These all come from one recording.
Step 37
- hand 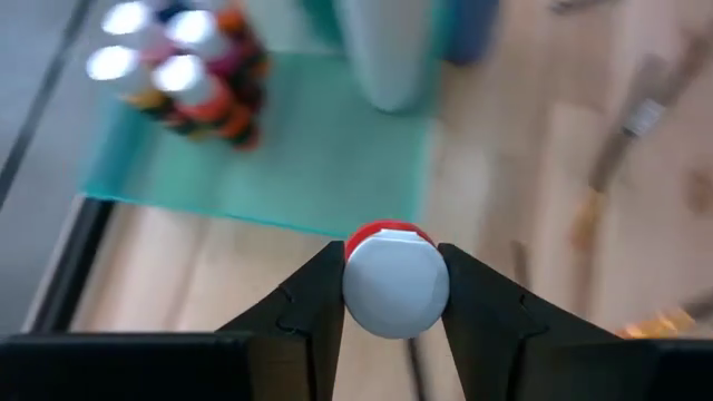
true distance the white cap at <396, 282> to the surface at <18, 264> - 174 cm
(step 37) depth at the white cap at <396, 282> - 9 cm
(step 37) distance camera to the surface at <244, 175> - 32 cm
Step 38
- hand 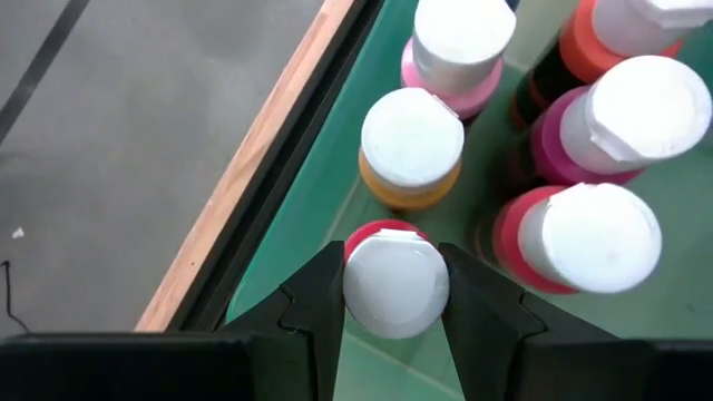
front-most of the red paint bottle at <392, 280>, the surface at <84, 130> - The red paint bottle at <392, 280>
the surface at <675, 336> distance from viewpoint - 17 cm
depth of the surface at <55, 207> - 117 cm
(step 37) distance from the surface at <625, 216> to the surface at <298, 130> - 27 cm
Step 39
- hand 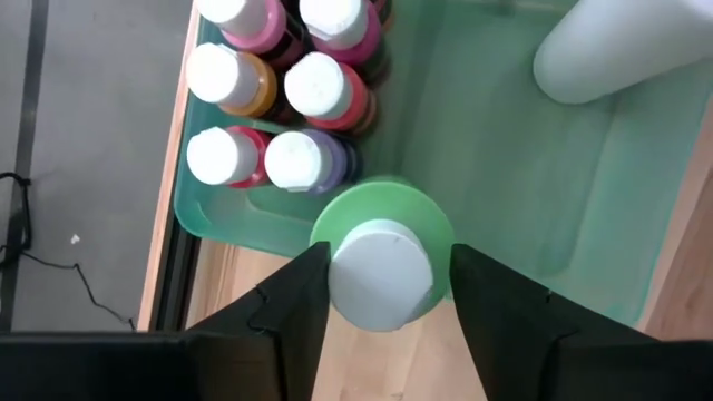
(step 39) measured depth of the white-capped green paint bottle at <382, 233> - 9 cm
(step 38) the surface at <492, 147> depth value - 19 cm
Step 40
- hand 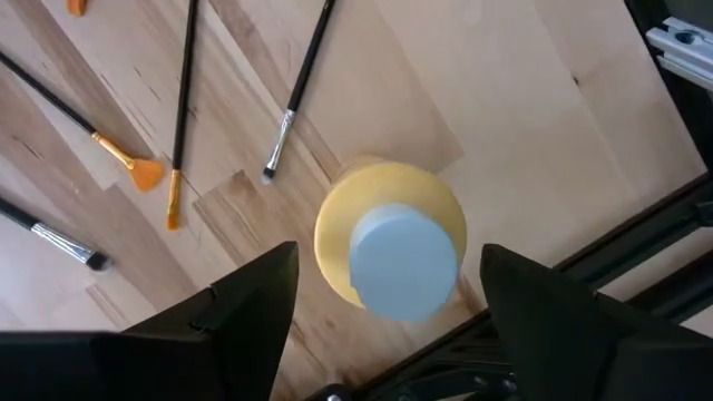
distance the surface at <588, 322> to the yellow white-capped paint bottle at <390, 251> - 4 cm
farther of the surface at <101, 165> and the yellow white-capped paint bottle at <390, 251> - The surface at <101, 165>
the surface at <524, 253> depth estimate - 27 cm
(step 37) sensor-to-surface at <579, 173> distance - 28 cm
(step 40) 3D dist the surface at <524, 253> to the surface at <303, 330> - 18 cm
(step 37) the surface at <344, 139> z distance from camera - 32 cm
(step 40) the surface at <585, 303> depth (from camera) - 7 cm
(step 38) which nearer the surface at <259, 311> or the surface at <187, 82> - The surface at <259, 311>
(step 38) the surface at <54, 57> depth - 125 cm
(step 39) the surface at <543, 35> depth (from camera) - 23 cm
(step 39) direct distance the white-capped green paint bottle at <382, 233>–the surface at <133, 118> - 145 cm
